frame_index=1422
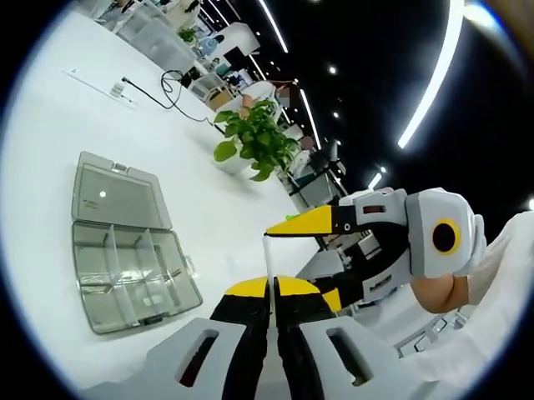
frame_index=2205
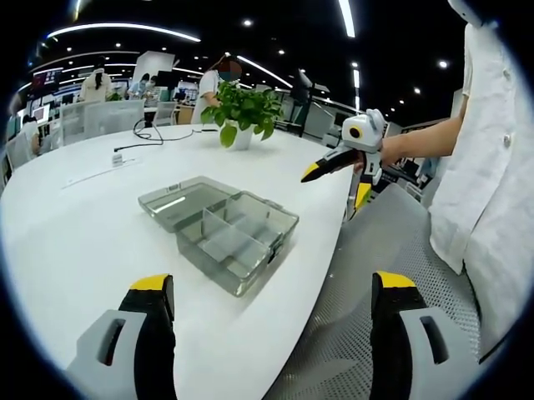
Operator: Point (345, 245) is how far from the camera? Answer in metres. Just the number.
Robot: 0.31
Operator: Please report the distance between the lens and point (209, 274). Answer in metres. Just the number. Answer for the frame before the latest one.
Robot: 0.31
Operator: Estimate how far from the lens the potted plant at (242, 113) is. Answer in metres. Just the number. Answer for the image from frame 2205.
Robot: 0.64
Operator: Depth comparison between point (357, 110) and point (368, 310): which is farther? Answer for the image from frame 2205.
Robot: point (357, 110)
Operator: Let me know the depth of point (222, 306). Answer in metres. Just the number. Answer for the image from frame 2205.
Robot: 0.17
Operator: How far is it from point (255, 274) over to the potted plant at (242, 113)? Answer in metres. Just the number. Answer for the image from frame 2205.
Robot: 0.64
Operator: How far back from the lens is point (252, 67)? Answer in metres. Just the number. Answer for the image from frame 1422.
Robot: 4.50
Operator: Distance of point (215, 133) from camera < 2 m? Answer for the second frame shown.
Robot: yes
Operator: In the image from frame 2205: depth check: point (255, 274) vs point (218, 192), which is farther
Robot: point (218, 192)
